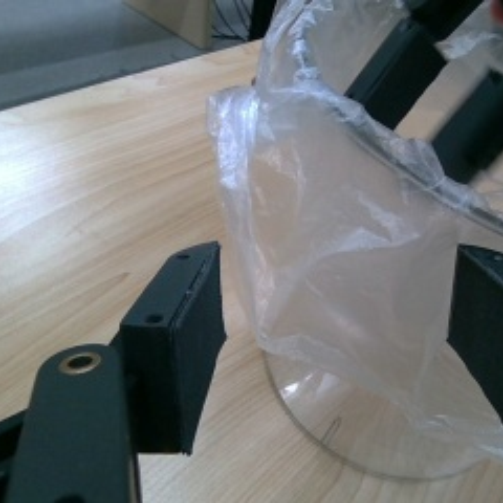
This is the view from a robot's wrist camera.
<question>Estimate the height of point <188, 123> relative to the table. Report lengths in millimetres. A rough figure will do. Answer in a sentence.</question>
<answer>Its height is 0 mm.</answer>
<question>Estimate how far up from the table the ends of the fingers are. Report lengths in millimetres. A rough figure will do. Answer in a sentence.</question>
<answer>The tips are 127 mm up.</answer>
